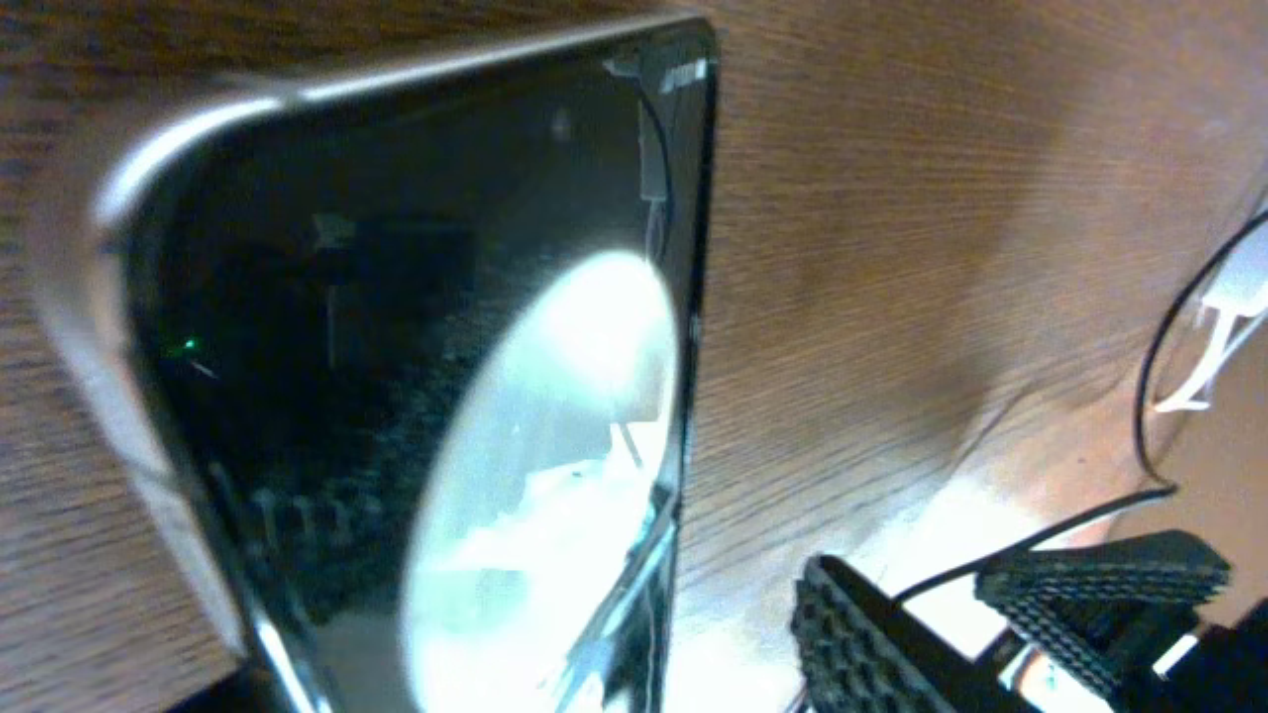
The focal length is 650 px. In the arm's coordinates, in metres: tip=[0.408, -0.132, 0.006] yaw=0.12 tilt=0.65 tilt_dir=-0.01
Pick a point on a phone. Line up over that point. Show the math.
Phone: pixel (367, 256)
Spot straight below the gripper: (589, 543)
Offset right in the picture ≈ -0.025 m
Offset up in the picture ≈ 0.054 m
Picture right, in the arm's axes = (cos(yaw), sin(yaw)) = (cos(0.12), sin(0.12)) = (0.993, 0.120)
Picture up, in the arm's axes = (-sin(yaw), cos(yaw)) = (-0.120, 0.993)
Move = offset right × picture right + offset up × picture up = -0.025 × (0.993, 0.120) + 0.054 × (-0.120, 0.993) = (-0.031, 0.051) m
Target = tip + move = (0.408, -0.132) + (-0.031, 0.051) = (0.377, -0.081) m
Distance to move = √((-0.031)² + 0.051²) = 0.060 m
Lined up before the move (within 0.02 m)? 0.060 ≥ 0.02, so no
